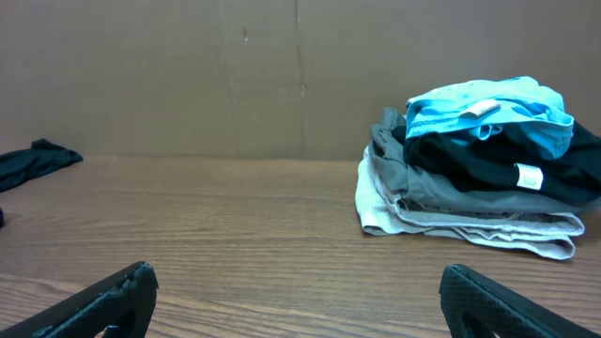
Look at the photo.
What left-right shift would put the TCP in line with the blue fabric at <531, 117>?
(A) right by 271 millimetres (B) left by 271 millimetres
(A)
I need to center on the little white tag at <531, 173>. Shift left or right?
(A) left (B) right
(B)
Range to the blue fabric at <531, 117>?
(A) 353 millimetres (B) 166 millimetres
(A)
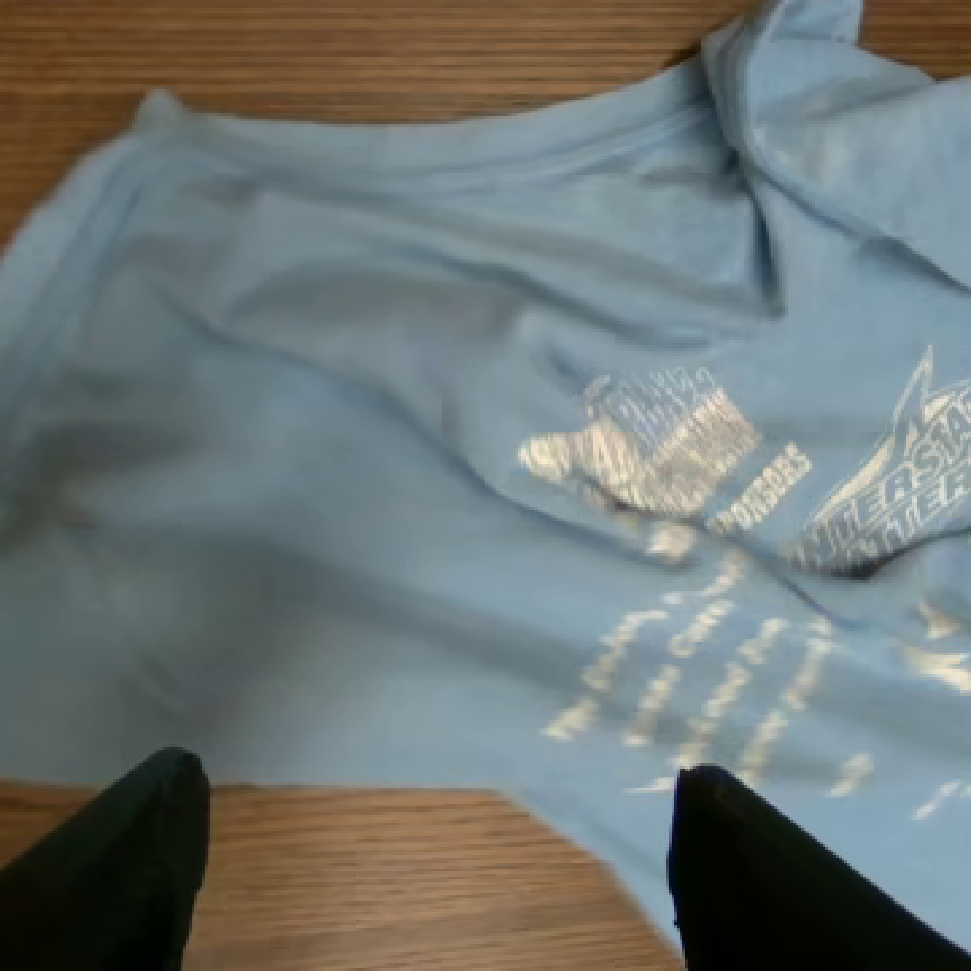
What left-right shift would put the TCP in line with the T-shirt at <578, 446>?
(A) right by 45 millimetres (B) left by 45 millimetres
(A)
Range to the T-shirt at <578, 446>?
(A) 163 millimetres (B) 299 millimetres
(B)
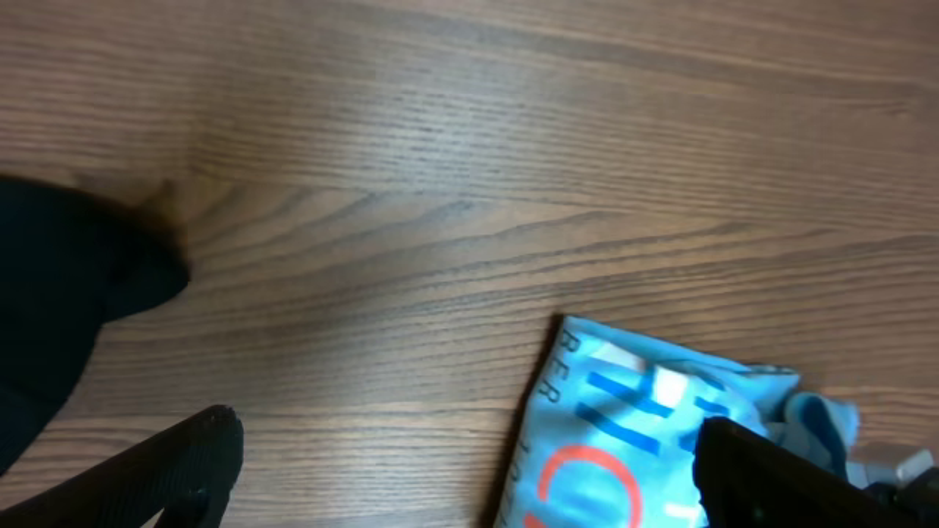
What left-right shift would put the TCP in line with the blue fabric at <627, 393>?
(A) left by 84 millimetres (B) right by 84 millimetres
(B)
Range to the blue fabric at <627, 393>?
(A) 79 millimetres (B) 255 millimetres (C) 142 millimetres
(B)
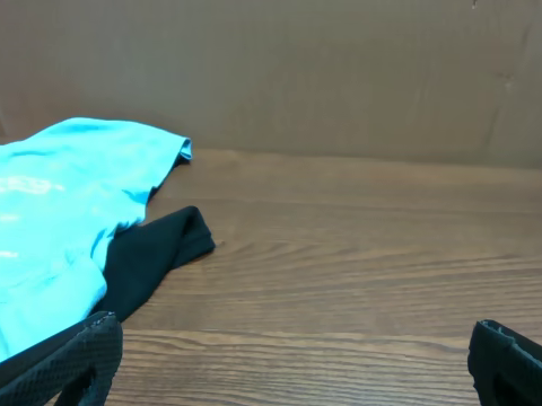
What left-right shift would put the TCP in line with the blue fabric at <40, 195>?
(A) left by 286 millimetres (B) right by 286 millimetres
(A)
Range to the blue fabric at <40, 195>?
(A) 107 millimetres (B) 779 millimetres (C) 207 millimetres (D) 402 millimetres
(D)
